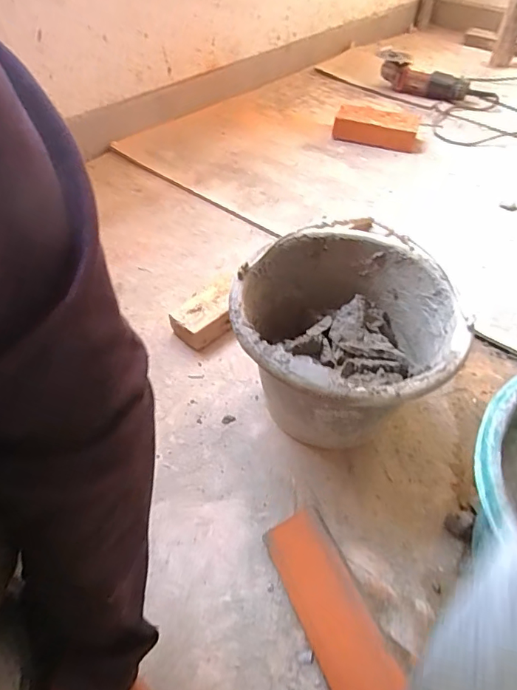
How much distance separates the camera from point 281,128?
1151 mm

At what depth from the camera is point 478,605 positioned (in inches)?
6.37

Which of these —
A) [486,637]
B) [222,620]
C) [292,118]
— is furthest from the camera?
[292,118]

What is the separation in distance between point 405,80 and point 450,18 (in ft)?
2.652

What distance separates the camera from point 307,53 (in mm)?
1442

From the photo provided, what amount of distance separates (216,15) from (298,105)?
0.300m

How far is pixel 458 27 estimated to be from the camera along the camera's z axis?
1831 mm

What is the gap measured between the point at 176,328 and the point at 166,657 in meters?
0.393

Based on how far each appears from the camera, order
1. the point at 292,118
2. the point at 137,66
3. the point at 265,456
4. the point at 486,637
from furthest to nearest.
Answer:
1. the point at 292,118
2. the point at 137,66
3. the point at 265,456
4. the point at 486,637

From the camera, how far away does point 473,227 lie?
895mm

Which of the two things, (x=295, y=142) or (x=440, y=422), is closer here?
(x=440, y=422)

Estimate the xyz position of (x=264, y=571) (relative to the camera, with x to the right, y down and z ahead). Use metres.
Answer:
(0.006, 0.223, 0.459)

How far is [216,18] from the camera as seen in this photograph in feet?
3.575

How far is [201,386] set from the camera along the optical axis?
24.12 inches

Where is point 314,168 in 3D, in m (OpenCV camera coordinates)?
(0.121, -0.385, 1.015)

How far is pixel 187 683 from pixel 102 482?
276 millimetres

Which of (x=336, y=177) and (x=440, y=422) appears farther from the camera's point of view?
(x=336, y=177)

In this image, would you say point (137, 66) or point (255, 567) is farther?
point (137, 66)

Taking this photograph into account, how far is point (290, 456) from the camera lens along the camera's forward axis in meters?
0.548

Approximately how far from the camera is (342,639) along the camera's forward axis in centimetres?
40.4

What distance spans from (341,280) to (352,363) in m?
0.136

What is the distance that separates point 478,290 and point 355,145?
54.0cm

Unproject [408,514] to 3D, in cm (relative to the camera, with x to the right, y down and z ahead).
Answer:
(16.3, 18.5, 50.9)
